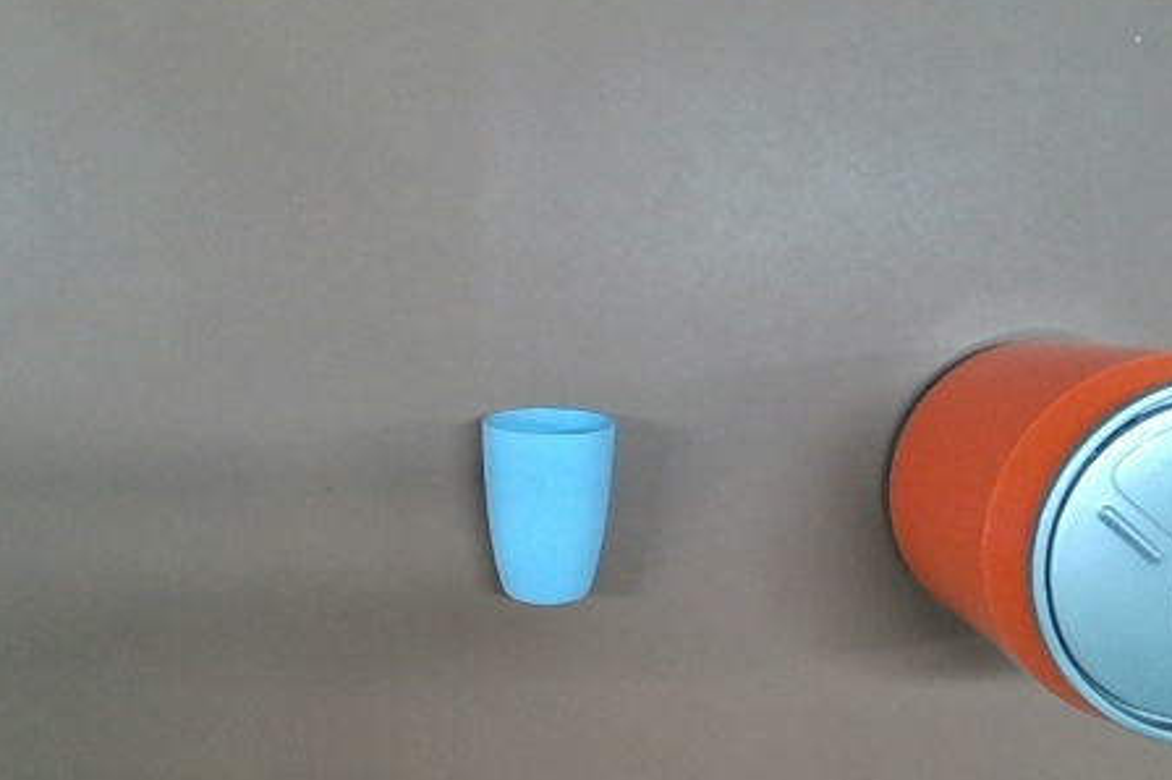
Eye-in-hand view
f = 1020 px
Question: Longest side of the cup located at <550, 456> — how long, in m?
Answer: Roughly 0.118m

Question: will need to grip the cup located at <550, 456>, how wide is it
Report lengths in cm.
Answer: Roughly 7.0cm

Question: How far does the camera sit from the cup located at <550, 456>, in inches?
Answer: Roughly 22.3in

